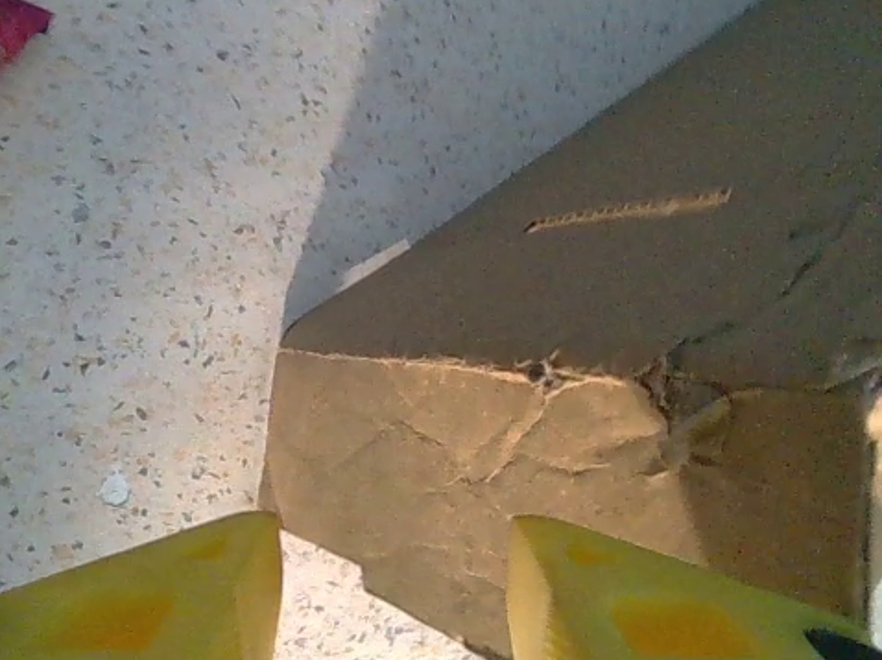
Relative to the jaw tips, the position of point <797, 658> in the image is lower.
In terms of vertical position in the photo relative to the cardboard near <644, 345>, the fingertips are further down.
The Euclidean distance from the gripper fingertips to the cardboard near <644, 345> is 1.9 inches.
